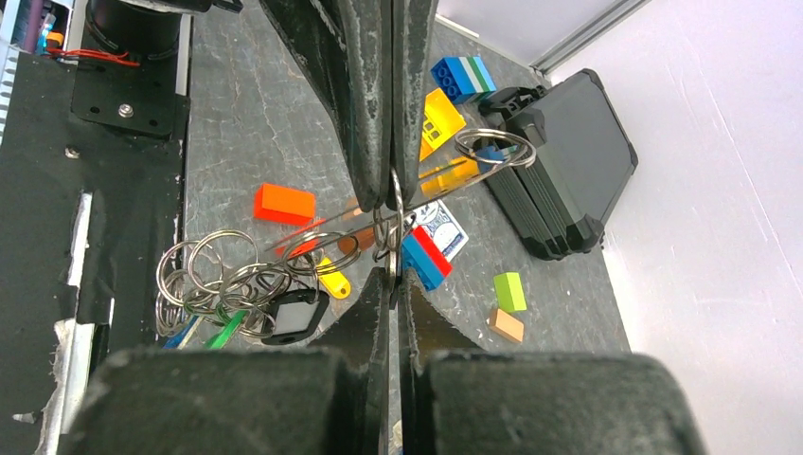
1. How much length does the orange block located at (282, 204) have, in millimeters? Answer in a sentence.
The real-world length of the orange block located at (282, 204) comes to approximately 54 mm.
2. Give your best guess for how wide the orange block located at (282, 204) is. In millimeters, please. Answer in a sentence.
In reality, the orange block located at (282, 204) is 32 mm wide.
